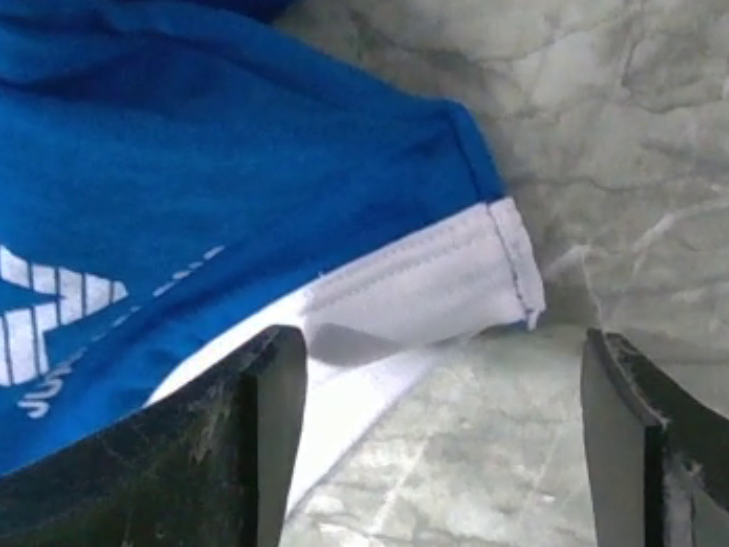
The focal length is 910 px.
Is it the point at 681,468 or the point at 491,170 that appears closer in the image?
the point at 681,468

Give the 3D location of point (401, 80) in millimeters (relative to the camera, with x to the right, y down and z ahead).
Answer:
(6, -31, 146)

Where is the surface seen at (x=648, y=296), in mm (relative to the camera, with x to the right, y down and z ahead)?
(46, 4, 143)

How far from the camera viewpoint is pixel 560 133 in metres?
0.139

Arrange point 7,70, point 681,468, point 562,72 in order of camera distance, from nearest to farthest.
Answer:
point 681,468
point 7,70
point 562,72

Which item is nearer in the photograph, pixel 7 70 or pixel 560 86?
pixel 7 70

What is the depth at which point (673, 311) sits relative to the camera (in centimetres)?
14.2

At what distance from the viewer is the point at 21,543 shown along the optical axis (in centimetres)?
7.0

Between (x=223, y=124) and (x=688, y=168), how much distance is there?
0.069 meters

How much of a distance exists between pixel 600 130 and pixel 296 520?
4.07 inches

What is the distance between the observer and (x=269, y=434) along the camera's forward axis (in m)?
0.144

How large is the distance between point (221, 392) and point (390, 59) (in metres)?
0.060

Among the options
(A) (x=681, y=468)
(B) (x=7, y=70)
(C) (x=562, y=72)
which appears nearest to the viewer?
(A) (x=681, y=468)

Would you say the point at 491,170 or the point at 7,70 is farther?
the point at 491,170

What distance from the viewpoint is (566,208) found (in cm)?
14.3

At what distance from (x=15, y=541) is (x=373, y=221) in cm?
8.0

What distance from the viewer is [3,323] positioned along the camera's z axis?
14.9cm

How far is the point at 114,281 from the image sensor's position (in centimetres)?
14.5

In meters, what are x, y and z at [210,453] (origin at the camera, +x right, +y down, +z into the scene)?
(-0.018, 0.021, 0.112)

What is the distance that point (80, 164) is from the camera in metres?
0.126

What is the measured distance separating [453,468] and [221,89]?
84 millimetres

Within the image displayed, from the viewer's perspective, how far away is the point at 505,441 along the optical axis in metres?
0.164
